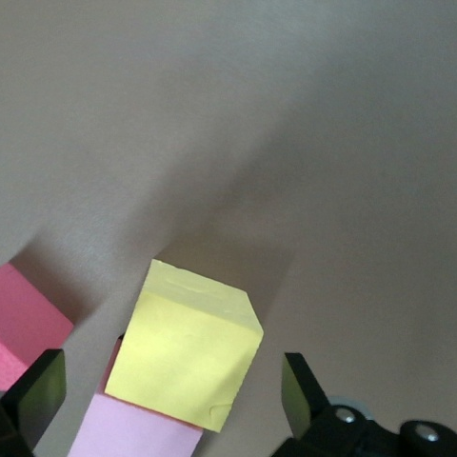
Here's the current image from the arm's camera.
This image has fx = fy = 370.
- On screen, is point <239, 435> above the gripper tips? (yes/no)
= no
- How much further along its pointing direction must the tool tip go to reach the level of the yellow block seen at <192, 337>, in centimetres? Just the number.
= 1.7
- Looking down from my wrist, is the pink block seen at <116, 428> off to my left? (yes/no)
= yes
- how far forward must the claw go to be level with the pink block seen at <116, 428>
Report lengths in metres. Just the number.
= 0.021
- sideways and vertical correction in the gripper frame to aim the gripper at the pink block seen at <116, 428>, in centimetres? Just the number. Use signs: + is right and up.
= (-3.1, -4.1)
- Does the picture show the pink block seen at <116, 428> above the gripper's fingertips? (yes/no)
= no
